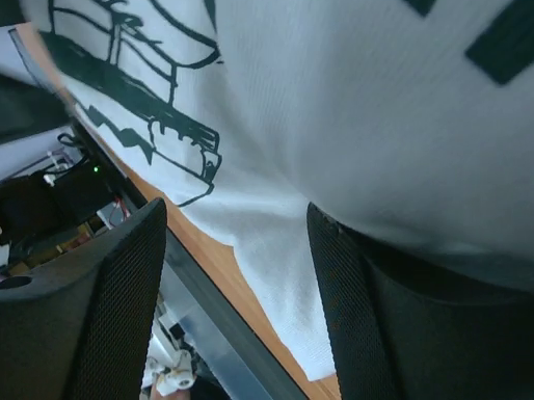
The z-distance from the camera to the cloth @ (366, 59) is 7 centimetres.
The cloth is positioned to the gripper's right.
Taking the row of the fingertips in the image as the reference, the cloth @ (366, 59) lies above it.
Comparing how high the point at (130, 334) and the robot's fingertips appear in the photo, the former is lower.
